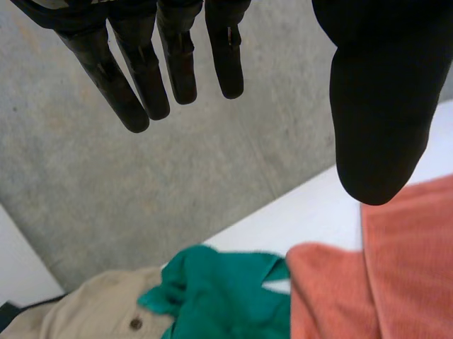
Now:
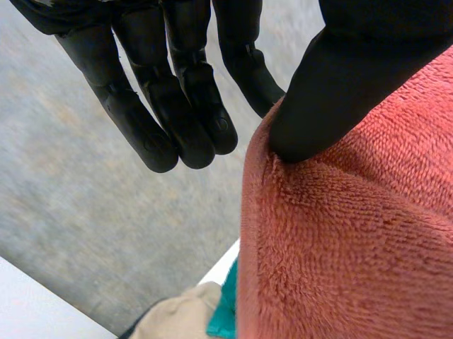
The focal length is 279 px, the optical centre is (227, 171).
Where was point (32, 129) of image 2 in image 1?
[54, 96]
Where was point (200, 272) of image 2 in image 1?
[157, 262]
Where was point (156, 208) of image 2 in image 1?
[137, 194]
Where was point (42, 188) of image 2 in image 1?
[46, 146]
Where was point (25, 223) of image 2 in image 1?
[22, 171]
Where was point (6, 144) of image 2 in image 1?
[30, 101]
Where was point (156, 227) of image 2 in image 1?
[132, 210]
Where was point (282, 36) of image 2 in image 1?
[291, 81]
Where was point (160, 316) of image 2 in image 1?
[106, 282]
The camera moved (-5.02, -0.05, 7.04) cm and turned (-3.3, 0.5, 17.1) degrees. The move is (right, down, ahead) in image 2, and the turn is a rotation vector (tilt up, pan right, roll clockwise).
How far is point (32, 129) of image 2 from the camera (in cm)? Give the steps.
Same point in image 1: (54, 96)
Lens distortion: small
Without the rotation = (54, 96) rotated by (3.3, -0.5, -17.1) degrees = (31, 134)
Shift in y = 134 - 129 = 5 px, too small to triangulate
Estimated depth: about 50.5 cm
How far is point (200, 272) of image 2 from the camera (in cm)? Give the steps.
Same point in image 1: (157, 262)
Lens distortion: small
Without the rotation = (157, 262) rotated by (3.3, -0.5, -17.1) degrees = (183, 261)
Shift in x = 183 - 200 = -17 px
Pixels from centre = 183 - 227 = -44 px
Depth = (focal length * move right - pixels from centre * move ahead) / shift = (279 * (-5.02) - (-44) * 7.04) / (-17) = (-1400.58 - (-309.76)) / (-17) = -1090.82 / (-17) = 64.2 cm
